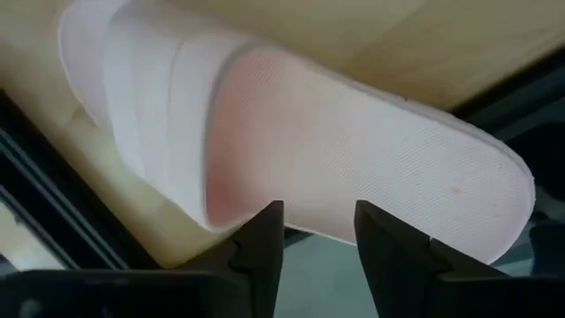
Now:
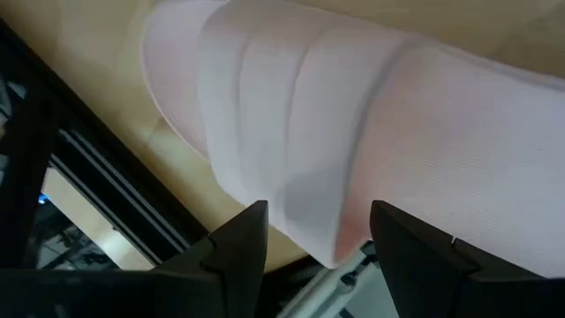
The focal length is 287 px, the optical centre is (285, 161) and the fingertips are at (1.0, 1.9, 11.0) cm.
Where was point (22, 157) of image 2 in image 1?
out of view
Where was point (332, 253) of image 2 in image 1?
[204, 213]
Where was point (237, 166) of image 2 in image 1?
[135, 142]
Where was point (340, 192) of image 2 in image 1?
[198, 158]
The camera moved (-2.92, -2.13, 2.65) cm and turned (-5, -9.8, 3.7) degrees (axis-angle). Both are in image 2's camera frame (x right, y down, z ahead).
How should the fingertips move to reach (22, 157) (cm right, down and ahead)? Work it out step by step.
In image 1: out of view, so can't triangulate
Estimated depth ≈ 18.4 cm
Right of the camera ≈ -17.1 cm
Down from the camera ≈ -0.3 cm
From the fingertips = (right, down, depth) - fingertips = (-17.1, -0.3, 18.4) - (1.0, 1.9, 11.0) = (-18.1, -2.2, 7.4) cm
Between the fingers? no
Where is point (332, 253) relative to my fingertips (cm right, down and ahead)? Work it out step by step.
In image 1: (204, 213)
Lens distortion: small
With the camera's turn undone = (204, 213) rotated by (5, 9.8, -3.7) degrees = (258, 190)
Disparity in x = 258 - 332 = -74 px
Pixels from centre = 258 - 285 = -27 px
Depth = (focal length · move right - pixels from centre · move ahead) / disparity = (287 · (-2.92) - (-27) · 2.65) / (-74) = (-838.04 - (-71.55)) / (-74) = -766.49 / (-74) = 10.4 cm
Right of the camera = (x - centre x) · depth / focal length = (332 - 285) · 10.4 / 287 = 1.7 cm
Down from the camera = (y - centre y) · depth / focal length = (253 - 161) · 10.4 / 287 = 3.3 cm
From the fingertips = (right, down, depth) - fingertips = (1.7, 3.3, 10.4) - (1.0, 1.9, 11.0) = (0.7, 1.4, -0.6) cm
Between the fingers? maybe
